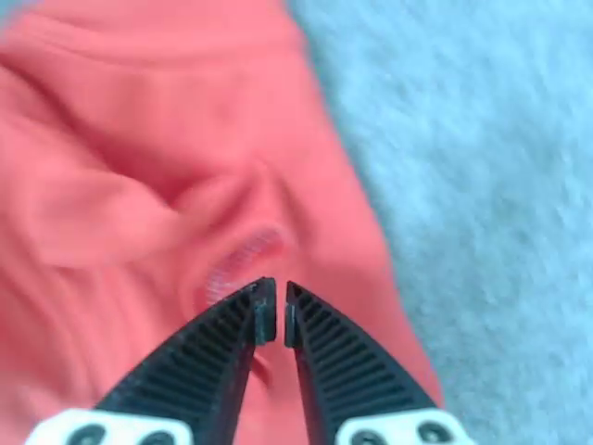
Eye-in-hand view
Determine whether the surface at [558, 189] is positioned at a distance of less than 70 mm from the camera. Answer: No.
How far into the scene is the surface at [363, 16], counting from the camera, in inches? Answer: About 5.7 in.
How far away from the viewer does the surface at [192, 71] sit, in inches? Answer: Approximately 5.3 in.
